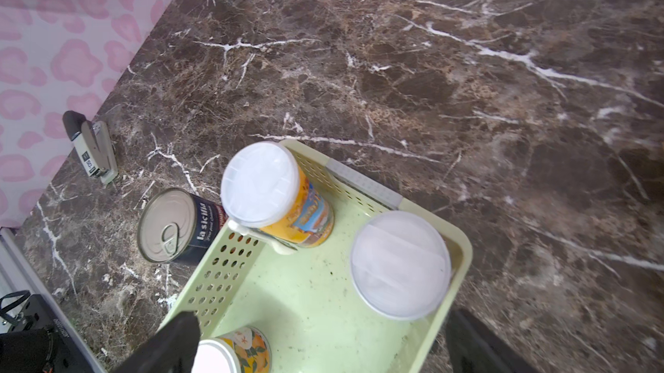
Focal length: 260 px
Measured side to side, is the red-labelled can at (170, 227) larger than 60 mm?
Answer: Yes
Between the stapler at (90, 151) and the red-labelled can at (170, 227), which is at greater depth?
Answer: The stapler sits farther back.
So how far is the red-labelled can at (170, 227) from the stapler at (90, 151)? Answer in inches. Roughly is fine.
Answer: ~13 in
